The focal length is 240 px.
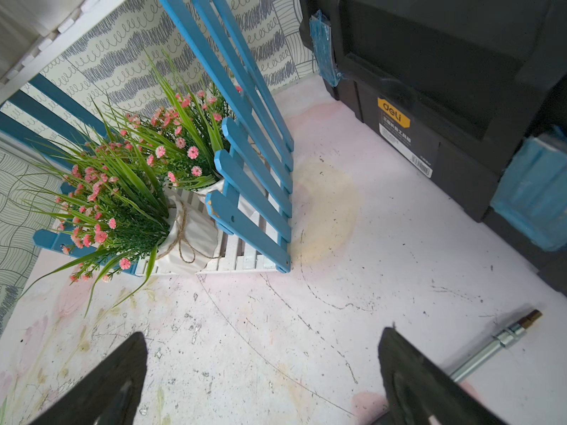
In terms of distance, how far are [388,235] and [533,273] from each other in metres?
0.12

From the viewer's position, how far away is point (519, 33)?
0.450 feet

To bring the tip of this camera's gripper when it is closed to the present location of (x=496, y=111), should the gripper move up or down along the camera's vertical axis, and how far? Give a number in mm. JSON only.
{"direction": "up", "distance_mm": 106}

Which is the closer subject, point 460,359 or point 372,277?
point 460,359

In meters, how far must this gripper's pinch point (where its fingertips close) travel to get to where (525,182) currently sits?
0.18

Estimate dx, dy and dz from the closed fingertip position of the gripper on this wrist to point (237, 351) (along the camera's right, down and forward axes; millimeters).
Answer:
(-48, 112, 198)

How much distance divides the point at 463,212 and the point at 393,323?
13.1 centimetres

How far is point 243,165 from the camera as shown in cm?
24.2

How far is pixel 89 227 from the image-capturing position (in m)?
0.24

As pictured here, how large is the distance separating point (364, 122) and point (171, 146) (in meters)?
0.27

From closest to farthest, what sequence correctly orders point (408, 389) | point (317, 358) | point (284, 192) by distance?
point (408, 389)
point (317, 358)
point (284, 192)

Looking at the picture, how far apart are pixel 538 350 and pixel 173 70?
2.027ft

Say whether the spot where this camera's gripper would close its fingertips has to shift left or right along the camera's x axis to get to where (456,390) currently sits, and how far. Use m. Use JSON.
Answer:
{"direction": "right", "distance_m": 0.053}

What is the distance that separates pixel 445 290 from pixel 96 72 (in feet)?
2.23

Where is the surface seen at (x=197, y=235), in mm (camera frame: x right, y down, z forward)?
(-119, 29, 315)

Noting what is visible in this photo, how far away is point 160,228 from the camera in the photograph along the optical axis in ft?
0.93

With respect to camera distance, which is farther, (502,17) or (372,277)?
(372,277)

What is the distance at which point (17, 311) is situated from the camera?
1.717 feet

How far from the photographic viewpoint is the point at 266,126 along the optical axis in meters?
0.30

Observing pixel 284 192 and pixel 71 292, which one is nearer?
pixel 284 192

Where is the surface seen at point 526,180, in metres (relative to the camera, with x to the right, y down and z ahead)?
(0.147, -0.018, 0.162)

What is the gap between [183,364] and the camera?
31.1 cm

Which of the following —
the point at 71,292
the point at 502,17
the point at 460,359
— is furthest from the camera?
the point at 71,292

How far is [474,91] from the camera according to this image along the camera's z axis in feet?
0.56

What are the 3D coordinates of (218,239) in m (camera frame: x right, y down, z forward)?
(-0.100, 0.037, 0.354)

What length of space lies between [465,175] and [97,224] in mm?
352

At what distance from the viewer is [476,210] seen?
0.24 metres
